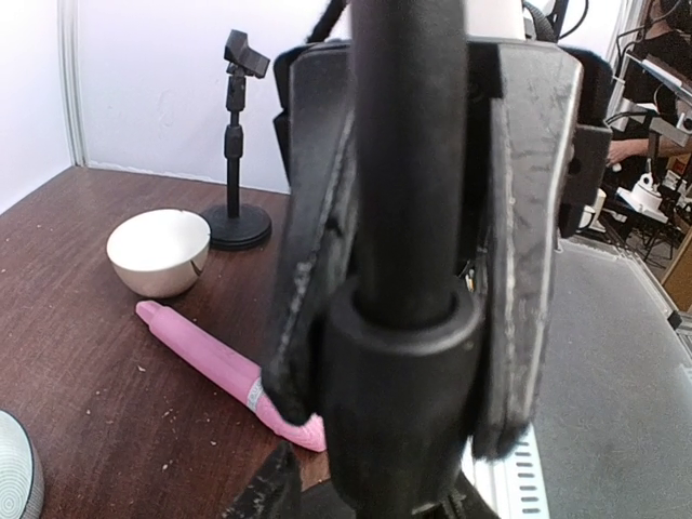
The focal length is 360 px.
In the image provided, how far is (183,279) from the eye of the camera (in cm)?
34.1

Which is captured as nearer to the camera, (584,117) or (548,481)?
(584,117)

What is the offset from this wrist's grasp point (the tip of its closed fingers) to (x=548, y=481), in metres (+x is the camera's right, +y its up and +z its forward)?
(0.172, -0.136, 0.164)

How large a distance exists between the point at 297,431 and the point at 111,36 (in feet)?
2.496

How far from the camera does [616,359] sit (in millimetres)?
393

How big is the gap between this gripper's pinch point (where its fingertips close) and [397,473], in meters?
0.053

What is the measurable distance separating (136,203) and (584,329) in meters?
0.701

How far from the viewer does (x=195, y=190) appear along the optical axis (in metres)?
0.566

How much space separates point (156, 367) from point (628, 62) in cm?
76.5

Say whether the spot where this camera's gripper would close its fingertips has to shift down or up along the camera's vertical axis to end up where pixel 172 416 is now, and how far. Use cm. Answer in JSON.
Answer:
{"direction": "down", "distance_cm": 6.9}

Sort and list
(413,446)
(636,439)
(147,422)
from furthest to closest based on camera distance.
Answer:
(636,439), (147,422), (413,446)

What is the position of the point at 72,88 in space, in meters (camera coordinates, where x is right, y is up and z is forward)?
(-0.597, 0.386, 0.543)

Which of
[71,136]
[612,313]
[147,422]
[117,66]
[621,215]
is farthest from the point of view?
[621,215]

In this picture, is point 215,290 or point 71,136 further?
point 71,136

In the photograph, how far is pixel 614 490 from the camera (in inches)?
9.71

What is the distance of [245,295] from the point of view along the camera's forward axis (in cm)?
39.4

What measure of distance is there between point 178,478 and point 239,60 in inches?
15.89

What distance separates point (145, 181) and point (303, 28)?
15.09 inches

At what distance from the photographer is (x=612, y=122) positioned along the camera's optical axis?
48.2 centimetres

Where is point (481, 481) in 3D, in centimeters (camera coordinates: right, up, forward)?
(10.6, -17.6, 25.7)

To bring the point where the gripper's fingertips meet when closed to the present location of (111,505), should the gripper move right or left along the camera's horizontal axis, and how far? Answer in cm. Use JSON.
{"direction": "left", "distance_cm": 18.1}

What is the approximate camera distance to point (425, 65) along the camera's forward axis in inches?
1.18

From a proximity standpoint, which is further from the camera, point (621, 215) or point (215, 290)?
point (621, 215)

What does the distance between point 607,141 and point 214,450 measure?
305 millimetres

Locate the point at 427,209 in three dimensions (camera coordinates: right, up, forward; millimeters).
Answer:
(7, 6, 36)

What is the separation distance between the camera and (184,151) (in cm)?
63.8

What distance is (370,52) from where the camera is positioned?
0.030 metres
